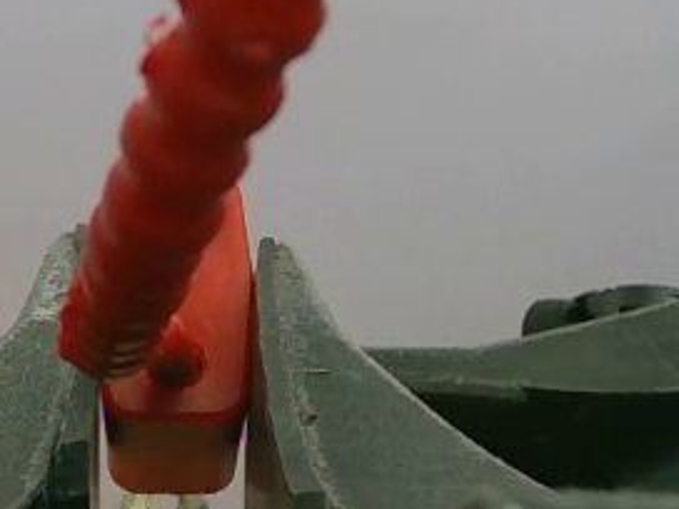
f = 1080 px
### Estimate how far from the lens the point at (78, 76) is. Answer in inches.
33.1 inches

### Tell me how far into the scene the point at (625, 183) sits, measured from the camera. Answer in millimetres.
794 millimetres

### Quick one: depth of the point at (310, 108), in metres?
0.815 metres

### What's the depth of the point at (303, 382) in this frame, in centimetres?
9.8 centimetres

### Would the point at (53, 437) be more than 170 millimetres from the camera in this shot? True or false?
false

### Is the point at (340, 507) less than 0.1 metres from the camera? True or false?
true

